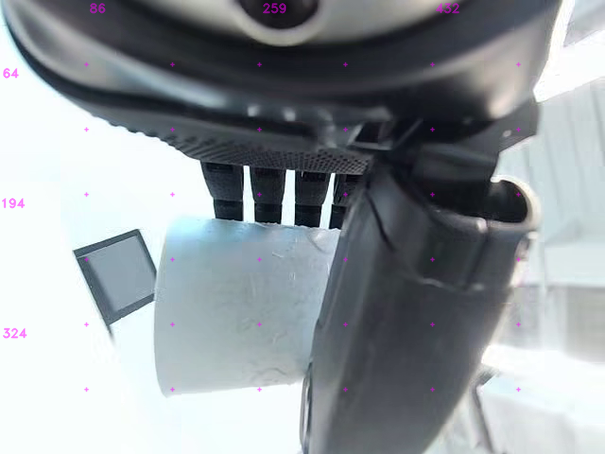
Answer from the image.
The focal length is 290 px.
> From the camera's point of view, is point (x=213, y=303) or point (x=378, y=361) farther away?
point (x=213, y=303)
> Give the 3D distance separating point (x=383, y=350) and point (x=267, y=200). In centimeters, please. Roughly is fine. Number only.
9
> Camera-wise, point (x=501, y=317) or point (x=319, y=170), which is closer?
point (x=501, y=317)
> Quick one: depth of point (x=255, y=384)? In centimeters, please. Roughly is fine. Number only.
10
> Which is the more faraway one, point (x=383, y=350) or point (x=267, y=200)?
point (x=267, y=200)
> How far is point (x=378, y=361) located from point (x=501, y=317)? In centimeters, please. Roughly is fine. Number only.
3
